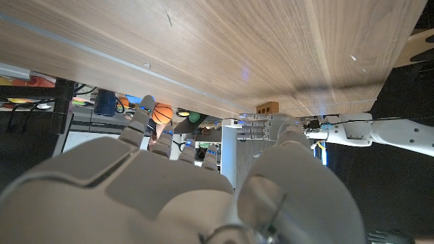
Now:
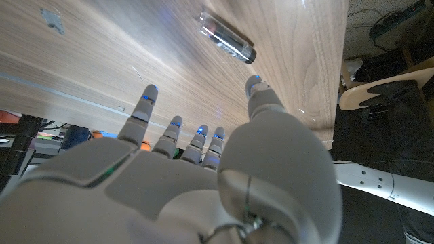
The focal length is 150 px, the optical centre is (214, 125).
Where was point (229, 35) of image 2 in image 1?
out of view
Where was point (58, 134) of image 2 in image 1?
[89, 100]
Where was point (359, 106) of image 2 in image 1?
[410, 61]
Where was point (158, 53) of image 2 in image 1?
out of view
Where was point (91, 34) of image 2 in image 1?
out of view
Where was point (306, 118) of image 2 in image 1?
[355, 69]
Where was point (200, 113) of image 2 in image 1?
[229, 68]
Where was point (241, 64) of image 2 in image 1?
out of view
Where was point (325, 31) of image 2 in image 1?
out of view
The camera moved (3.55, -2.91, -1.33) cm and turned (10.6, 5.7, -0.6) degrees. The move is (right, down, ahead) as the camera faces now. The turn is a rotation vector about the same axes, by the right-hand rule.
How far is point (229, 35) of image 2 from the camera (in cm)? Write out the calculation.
Same point in image 1: out of view, so can't triangulate
Depth by eye ≈ 15.9 cm
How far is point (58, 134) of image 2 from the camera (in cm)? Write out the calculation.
Same point in image 1: (89, 100)
Lens distortion: small
With the camera's turn undone = (89, 100) rotated by (-10.6, -5.7, 0.6) degrees = (64, 125)
Disparity in y = 125 − 134 = -9 px, too small to triangulate
Depth by eye ≈ 62.0 cm
